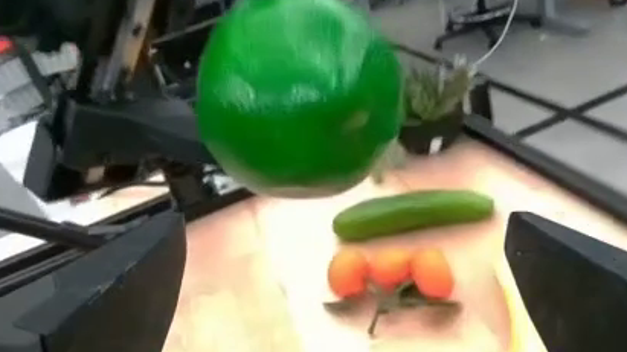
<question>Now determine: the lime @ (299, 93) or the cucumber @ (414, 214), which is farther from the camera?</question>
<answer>the cucumber</answer>
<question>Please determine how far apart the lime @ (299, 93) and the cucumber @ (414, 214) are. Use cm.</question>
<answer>40.2 cm</answer>
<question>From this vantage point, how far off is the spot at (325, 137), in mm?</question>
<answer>126 mm</answer>
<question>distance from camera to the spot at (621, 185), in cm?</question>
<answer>172.4 cm</answer>
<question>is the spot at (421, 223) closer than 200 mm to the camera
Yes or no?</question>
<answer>no</answer>
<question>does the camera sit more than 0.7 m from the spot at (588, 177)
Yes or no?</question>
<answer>no</answer>
